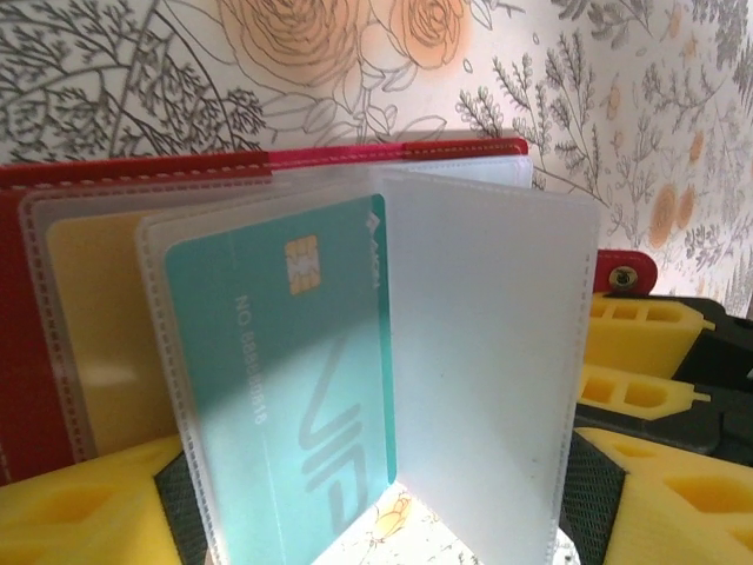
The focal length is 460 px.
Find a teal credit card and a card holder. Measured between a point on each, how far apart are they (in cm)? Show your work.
Teal credit card: at (280, 305), depth: about 8.9 cm
Card holder: at (479, 265), depth: about 9.0 cm
Difference across the image: about 3.9 cm
Depth difference = 9.0 - 8.9 = 0.1 cm
Total distance = sqrt(difference across the image^2 + depth difference^2) = sqrt(3.9^2 + 0.1^2) = 3.9 cm
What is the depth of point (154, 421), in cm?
8.8
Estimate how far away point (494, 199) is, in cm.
8.3
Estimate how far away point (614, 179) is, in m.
0.220
